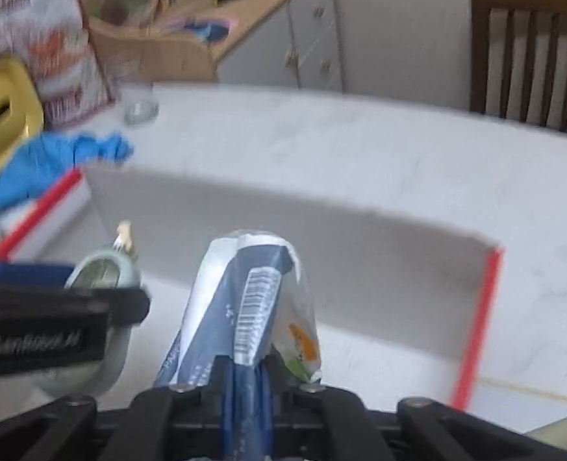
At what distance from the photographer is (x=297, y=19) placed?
0.866 meters

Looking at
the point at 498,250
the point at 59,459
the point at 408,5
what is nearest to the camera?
the point at 59,459

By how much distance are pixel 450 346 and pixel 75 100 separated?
525 millimetres

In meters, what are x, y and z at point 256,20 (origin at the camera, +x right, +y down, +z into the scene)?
(-0.038, -0.331, 0.712)

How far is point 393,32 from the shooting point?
42.79 inches

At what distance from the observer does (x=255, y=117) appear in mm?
538

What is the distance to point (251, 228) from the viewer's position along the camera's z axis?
28.9cm

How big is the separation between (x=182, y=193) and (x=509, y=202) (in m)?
0.278

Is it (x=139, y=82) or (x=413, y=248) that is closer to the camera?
(x=413, y=248)

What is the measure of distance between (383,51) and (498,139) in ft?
2.497

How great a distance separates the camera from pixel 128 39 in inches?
23.70

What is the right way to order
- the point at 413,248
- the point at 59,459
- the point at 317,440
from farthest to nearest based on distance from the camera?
the point at 413,248 > the point at 317,440 > the point at 59,459

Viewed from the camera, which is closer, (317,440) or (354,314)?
(317,440)

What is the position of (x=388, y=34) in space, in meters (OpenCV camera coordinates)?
(0.260, -0.476, 1.094)

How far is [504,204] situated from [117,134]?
1.326 ft

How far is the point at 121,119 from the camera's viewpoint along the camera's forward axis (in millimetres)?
580

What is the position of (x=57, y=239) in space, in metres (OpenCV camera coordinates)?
(-0.145, 0.005, 0.288)

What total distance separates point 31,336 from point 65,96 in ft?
1.719

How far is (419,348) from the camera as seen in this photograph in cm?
29.5

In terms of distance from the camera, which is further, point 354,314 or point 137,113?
point 137,113

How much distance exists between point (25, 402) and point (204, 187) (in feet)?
0.616

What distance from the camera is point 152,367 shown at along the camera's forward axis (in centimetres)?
31.7

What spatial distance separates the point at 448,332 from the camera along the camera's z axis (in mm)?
273
